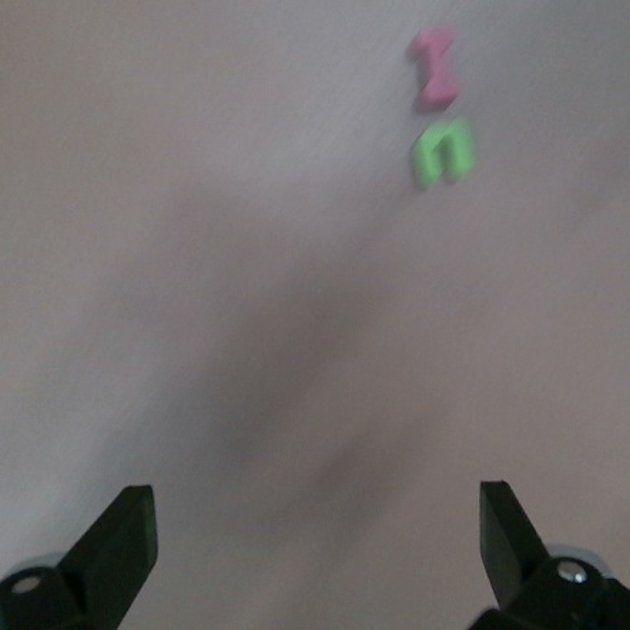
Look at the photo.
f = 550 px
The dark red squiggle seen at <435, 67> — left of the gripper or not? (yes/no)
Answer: No.
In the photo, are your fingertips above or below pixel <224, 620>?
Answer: Above.
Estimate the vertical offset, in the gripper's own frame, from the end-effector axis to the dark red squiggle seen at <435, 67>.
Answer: 14.9 cm up.
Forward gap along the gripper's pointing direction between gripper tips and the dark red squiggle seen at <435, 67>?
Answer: Roughly 10.0 cm.
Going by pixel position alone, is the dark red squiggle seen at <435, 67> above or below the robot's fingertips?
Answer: Above.
